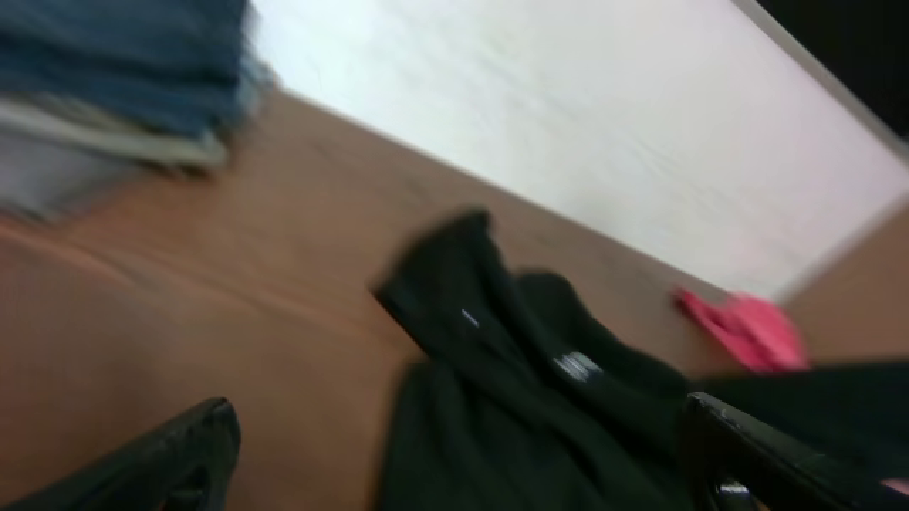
how far ahead along the gripper direction is the black shirt near (527, 383)
Use centimeters. Round it. Return JSON. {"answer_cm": 20}
Should the TCP slide left or right to align with the black shirt near (527, 383)? Return JSON. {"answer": "right"}
